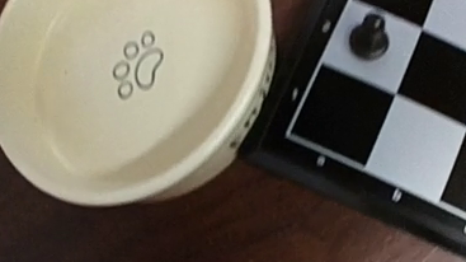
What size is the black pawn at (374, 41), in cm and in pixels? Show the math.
Real size ≈ 1.5 cm
Edge pixels: (358, 25), (385, 52)
Size in the image = √((385 - 358)² + (52 - 25)²) = 38 px
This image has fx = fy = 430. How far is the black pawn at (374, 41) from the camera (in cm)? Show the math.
Distance = focal length · real size / size in the image = 430 · 1.5 / 38 = 17.0 cm
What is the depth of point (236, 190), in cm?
18.0
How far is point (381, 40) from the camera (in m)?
0.156
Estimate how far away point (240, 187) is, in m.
0.180
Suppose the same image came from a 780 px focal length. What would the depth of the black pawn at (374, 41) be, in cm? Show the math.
Distance = focal length · real size / size in the image = 780 · 1.5 / 38 = 30.8 cm
